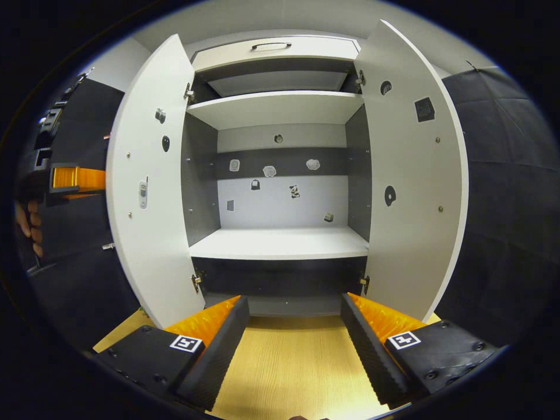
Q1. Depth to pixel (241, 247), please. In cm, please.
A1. 48.8 centimeters

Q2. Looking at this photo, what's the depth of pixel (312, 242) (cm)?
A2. 50.7 centimeters

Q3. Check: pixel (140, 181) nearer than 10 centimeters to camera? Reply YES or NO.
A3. NO

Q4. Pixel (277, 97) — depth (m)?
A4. 0.412 meters

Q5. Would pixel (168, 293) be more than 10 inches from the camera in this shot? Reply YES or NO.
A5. YES

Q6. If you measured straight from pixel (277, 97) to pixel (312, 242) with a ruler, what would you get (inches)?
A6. 18.2 inches

